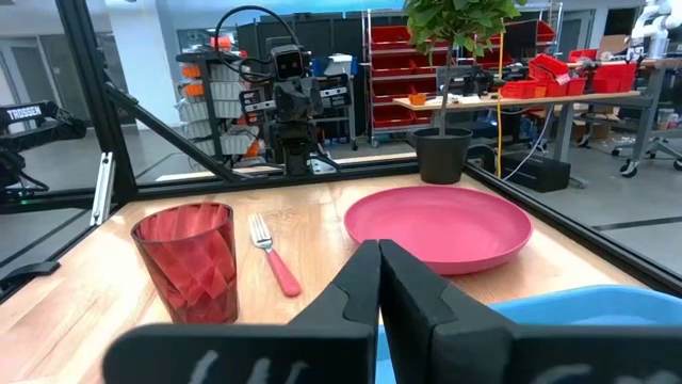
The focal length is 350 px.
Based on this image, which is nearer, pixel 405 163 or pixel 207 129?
pixel 405 163

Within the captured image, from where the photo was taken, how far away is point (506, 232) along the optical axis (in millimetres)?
454

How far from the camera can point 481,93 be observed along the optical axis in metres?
2.719

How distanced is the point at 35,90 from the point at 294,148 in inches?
229.93

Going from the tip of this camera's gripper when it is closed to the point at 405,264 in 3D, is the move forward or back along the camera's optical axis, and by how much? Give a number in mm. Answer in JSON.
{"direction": "back", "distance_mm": 25}

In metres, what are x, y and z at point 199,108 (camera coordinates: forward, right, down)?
(2.536, -1.058, -0.632)

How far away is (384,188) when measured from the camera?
0.685 meters

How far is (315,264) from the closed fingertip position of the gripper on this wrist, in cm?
33.9

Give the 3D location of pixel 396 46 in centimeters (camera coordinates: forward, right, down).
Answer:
(428.5, 67.8, -184.0)

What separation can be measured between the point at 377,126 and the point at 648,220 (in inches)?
117.07

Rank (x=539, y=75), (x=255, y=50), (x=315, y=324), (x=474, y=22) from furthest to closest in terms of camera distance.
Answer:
(x=255, y=50) → (x=539, y=75) → (x=474, y=22) → (x=315, y=324)

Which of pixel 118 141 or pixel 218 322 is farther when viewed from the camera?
pixel 118 141

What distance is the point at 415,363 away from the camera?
0.067 metres

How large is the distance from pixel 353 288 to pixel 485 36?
62.0 centimetres

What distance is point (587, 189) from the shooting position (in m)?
2.751

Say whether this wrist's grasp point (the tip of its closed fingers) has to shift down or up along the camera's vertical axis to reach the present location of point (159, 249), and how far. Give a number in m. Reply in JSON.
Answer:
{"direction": "down", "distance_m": 0.026}

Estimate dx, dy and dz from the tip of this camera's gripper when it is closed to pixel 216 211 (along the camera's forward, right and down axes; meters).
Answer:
(0.233, -0.136, -0.001)

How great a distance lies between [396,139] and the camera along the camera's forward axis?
183.04 inches

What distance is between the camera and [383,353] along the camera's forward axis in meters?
0.289

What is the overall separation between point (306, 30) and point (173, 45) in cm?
193.4

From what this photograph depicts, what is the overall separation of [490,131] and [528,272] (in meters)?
3.203

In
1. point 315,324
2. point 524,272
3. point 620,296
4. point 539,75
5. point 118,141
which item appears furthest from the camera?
point 539,75

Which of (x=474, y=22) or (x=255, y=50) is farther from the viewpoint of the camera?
(x=255, y=50)

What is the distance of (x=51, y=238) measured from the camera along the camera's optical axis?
605 millimetres

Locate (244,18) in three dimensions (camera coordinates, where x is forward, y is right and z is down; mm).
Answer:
(4288, -1231, -2194)

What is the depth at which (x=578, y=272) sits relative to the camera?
0.389 meters

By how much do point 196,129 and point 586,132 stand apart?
404.0cm
